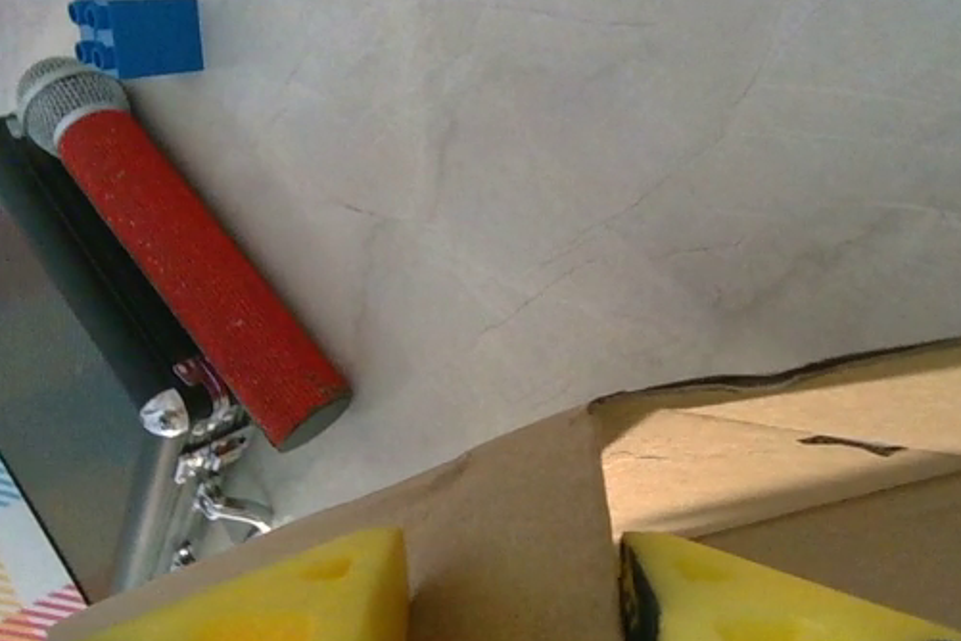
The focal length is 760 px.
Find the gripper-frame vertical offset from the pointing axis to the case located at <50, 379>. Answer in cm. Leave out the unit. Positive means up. -15
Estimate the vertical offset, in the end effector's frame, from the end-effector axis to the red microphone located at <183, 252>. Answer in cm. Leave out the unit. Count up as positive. -6
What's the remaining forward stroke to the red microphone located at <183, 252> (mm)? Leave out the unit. 241
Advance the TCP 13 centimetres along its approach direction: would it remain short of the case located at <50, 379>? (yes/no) Yes.
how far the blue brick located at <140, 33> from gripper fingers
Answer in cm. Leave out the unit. 30
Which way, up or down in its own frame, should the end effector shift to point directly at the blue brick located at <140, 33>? up
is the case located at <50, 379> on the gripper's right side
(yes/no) No.
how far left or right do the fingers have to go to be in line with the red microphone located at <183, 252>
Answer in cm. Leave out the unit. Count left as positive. 15
